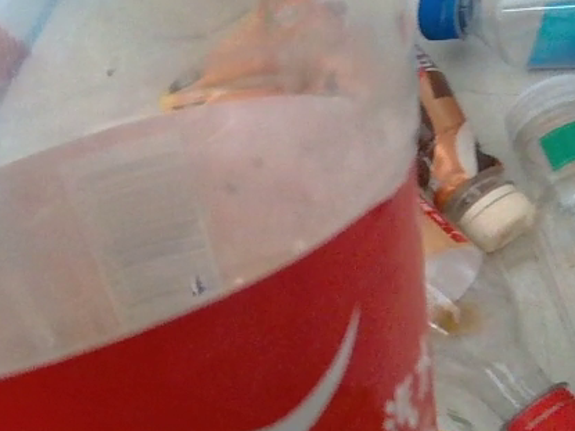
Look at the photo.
> How far off is the blue-capped bottle near (564, 14) from point (455, 136) (centimetres)?
Roughly 7.1 centimeters.
> How far back from the lens is the blue-capped bottle near (564, 14) (centimetres)?
Roughly 27.2 centimeters.
> Point (518, 27) — depth (centimetres)?
Roughly 29.2 centimeters.
